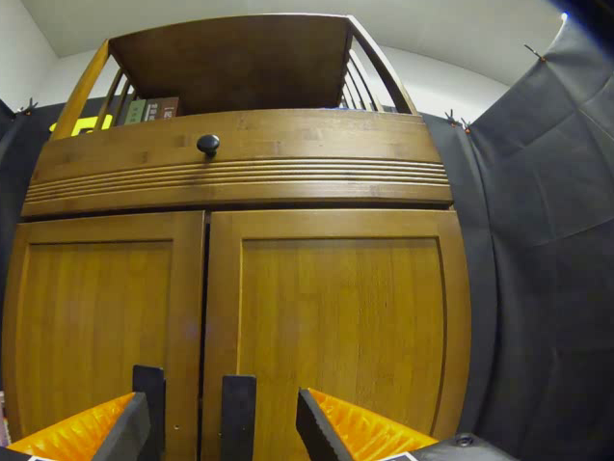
Question: Depth estimate for the wooden shoe cabinet seen at (236, 175), please. (Unit: inches)
Answer: 13.1 inches

Question: As seen in the photo, which lies farther from the camera: the surface at (412, 65) or the round dark knob seen at (207, 145)?
Answer: the surface at (412, 65)

Question: What's the distance to the surface at (393, 305) from the camera position? (Unit: inches)
Answer: 11.6 inches

Question: How far from the camera would you say the surface at (200, 283) is? (Unit: inches)
Answer: 11.5 inches

Question: If you measured straight from the surface at (200, 283) to the round dark knob seen at (207, 145) with a ruler, what would you get? (Unit: inches)
Answer: 6.9 inches

Question: What's the z-distance of the surface at (416, 455) from the camera? (Unit: inches)
Answer: 2.8 inches

Question: I need to know: is the surface at (267, 67) over 20 inches from the camera? Answer yes or no.
Answer: yes

Question: At what distance from the camera does the surface at (69, 345) appear? (Unit: inches)
Answer: 9.6 inches

